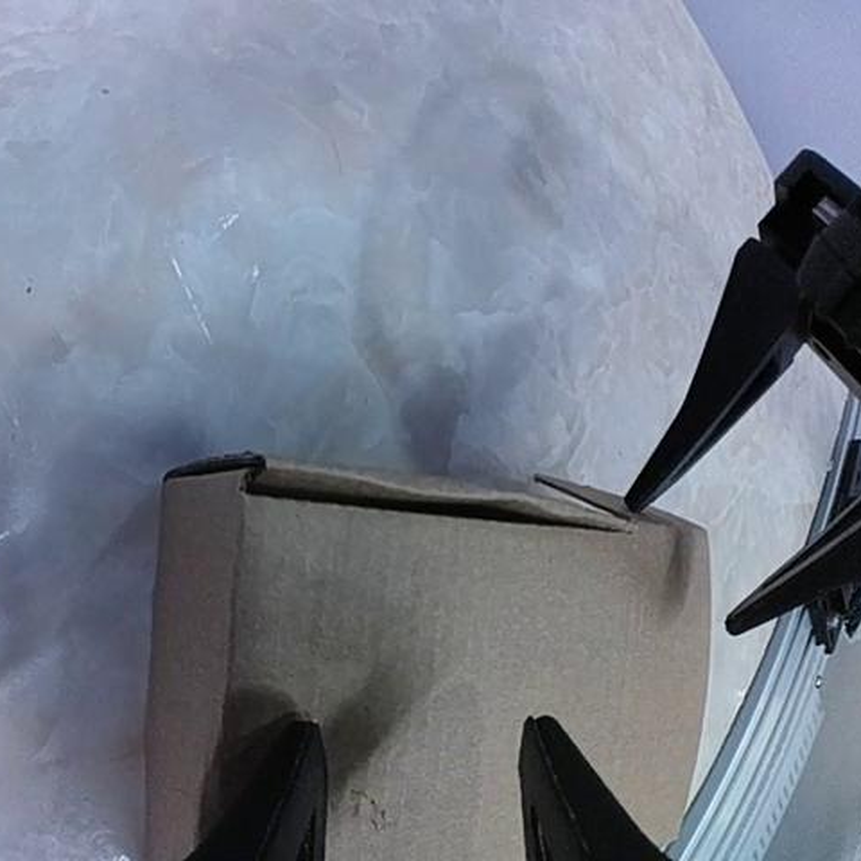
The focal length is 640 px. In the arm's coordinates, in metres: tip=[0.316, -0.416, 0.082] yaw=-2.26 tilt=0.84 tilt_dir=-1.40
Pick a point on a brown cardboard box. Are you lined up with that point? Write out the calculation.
Brown cardboard box: at (413, 614)
Going straight down, the gripper lands at: (386, 730)
Gap right in the picture: about 0.006 m
Gap up in the picture: about 0.021 m
Picture right, in the arm's axes = (cos(yaw), sin(yaw)) = (cos(-2.26), sin(-2.26)) = (-0.636, -0.772)
Picture up, in the arm's axes = (-sin(yaw), cos(yaw)) = (0.772, -0.636)
Move = gap right * picture right + gap up * picture up = 0.006 * (-0.636, -0.772) + 0.021 * (0.772, -0.636) = (0.012, -0.018) m
New position = tip + move = (0.316, -0.416) + (0.012, -0.018) = (0.328, -0.434) m
Length of the move = sqrt(0.012^2 + (-0.018)^2) = 0.022 m
Lined up (within 0.02 m)? 0.022 >= 0.02, so no
